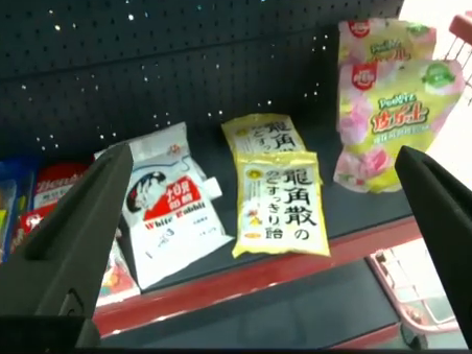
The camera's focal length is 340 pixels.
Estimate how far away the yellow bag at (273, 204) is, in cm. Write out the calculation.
Real span ≈ 12.3 cm
Opposite edges: (238, 205), (321, 203)
Span in the image = √((321 − 238)² + (205 − 203)²) = 83 px
Depth = focal length × real span / span in the image = 340 × 12.3 / 83 = 50.4 cm
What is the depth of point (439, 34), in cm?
59.2
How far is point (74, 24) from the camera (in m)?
0.463
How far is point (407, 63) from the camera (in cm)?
46.6
